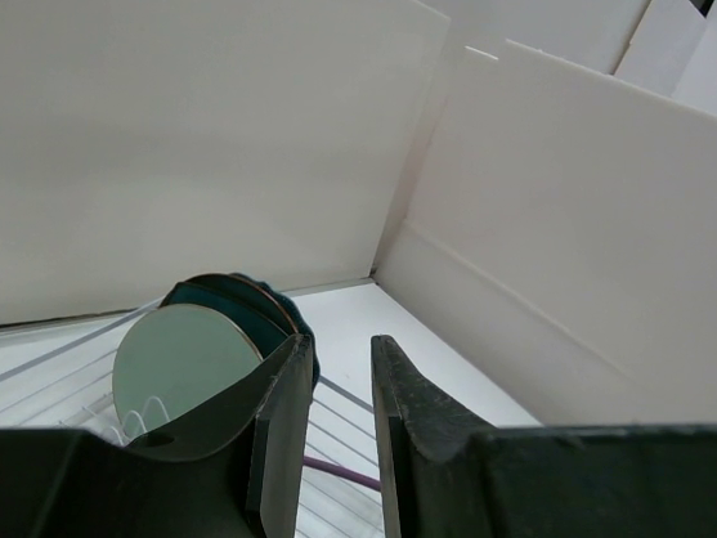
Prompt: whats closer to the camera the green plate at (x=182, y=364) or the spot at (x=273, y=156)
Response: green plate at (x=182, y=364)

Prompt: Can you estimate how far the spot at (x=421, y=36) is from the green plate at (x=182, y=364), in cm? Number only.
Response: 70.7

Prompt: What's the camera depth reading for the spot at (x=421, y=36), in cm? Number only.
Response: 90.7

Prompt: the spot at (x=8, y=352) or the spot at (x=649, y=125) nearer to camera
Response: spot at (x=8, y=352)

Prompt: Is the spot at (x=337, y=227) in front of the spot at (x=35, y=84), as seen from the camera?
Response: nope

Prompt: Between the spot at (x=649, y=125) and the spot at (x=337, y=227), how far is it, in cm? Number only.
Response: 56.1

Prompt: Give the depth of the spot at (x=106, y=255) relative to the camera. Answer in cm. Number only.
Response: 70.4

